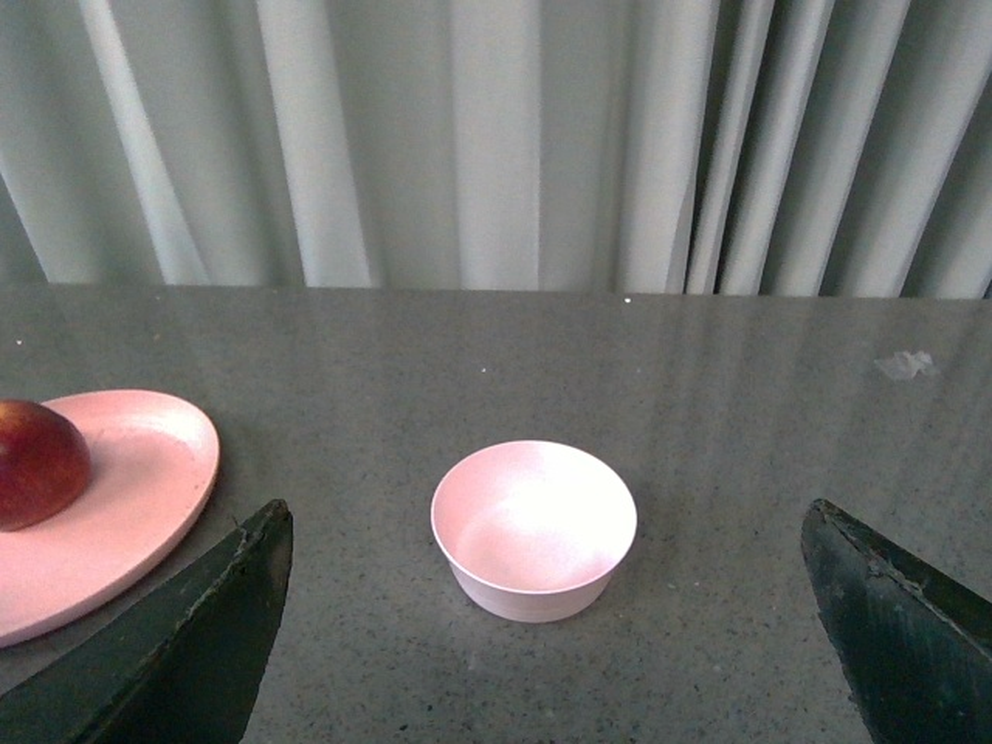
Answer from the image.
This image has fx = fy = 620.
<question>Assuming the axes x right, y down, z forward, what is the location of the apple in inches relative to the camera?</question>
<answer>-11.7, 2.3, 15.9</answer>
